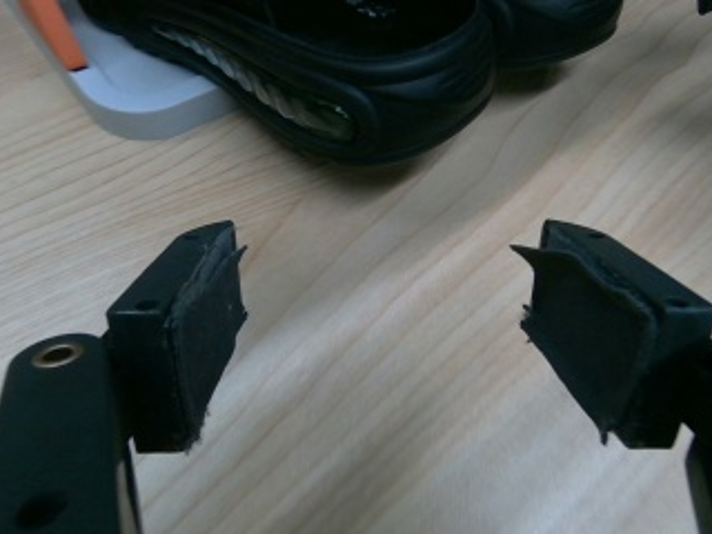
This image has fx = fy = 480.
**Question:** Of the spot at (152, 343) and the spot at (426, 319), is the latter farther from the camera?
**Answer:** yep

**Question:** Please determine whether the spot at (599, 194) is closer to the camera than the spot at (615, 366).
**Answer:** nope

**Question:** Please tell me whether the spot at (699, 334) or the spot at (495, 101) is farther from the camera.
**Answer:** the spot at (495, 101)

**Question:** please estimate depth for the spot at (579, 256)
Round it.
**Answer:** 0.09 metres

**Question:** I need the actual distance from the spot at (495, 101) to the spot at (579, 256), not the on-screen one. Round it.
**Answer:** 0.12 metres

